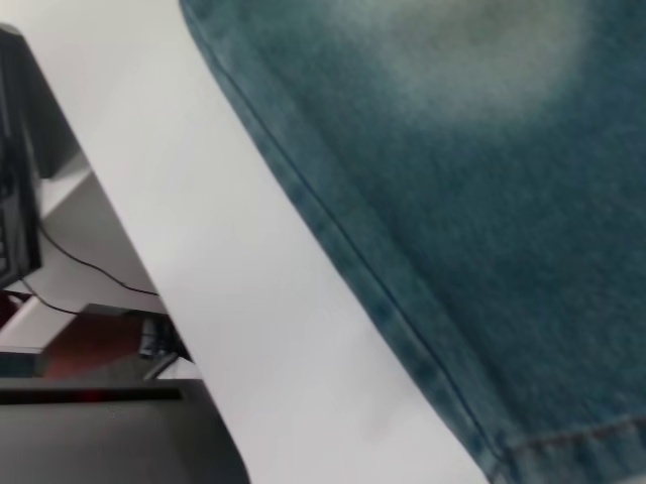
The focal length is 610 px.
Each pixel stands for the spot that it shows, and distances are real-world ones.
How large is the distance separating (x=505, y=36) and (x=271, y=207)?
0.12m

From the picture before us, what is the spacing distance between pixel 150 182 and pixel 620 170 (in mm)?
220

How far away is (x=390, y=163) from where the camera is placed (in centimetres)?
25.7

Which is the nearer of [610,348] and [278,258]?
[610,348]

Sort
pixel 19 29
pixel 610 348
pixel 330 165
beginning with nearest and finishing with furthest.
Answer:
pixel 610 348 < pixel 330 165 < pixel 19 29

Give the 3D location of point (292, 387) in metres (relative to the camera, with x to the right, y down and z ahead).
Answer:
(-0.016, 0.061, 0.257)

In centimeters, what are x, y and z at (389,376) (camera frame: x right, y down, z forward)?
(2.3, 5.2, 23.8)

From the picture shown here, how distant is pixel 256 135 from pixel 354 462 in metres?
0.15

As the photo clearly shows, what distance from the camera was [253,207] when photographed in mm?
285

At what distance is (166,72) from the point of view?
0.33 m

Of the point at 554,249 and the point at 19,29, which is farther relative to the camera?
the point at 19,29

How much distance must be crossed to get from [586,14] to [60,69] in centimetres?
29.9

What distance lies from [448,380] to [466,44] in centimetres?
13.5

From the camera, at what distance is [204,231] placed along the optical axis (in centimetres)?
29.6

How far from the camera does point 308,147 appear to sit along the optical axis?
0.28 meters

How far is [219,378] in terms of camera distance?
275 mm

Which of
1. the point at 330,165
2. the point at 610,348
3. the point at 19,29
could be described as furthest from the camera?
the point at 19,29

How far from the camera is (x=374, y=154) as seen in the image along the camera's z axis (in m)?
0.26

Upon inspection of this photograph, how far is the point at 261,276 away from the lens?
27.5cm

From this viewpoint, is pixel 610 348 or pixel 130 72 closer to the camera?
pixel 610 348

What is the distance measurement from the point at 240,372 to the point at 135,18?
21.5 cm

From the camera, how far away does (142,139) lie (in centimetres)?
32.7

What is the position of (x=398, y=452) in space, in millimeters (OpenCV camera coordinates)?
(26, 79, 231)
